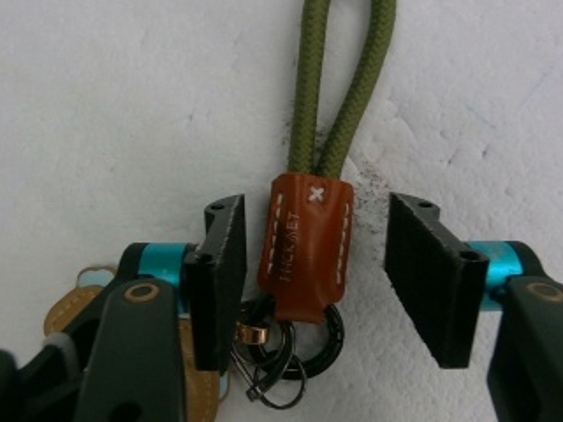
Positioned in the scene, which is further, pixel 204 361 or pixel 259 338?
pixel 259 338

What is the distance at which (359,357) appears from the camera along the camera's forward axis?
111 millimetres

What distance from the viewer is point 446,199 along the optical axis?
4.41 inches

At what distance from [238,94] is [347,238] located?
0.053 meters

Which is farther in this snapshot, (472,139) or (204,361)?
(472,139)

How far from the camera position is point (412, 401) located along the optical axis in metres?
0.111

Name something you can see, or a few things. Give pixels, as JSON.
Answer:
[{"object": "tan leather tag", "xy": [88, 299]}]

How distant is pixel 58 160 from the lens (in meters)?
0.114

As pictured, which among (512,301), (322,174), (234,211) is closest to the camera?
(512,301)

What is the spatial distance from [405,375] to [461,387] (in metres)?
0.017

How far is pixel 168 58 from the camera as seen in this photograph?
4.49 inches

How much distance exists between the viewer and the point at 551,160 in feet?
0.366

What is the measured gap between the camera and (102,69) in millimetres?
114

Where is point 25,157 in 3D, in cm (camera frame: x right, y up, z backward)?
(-7.7, 1.6, -11.4)

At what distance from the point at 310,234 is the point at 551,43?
0.301ft

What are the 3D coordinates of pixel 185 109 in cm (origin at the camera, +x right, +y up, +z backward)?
(-2.9, 3.0, -11.4)

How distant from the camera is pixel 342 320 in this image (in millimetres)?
109
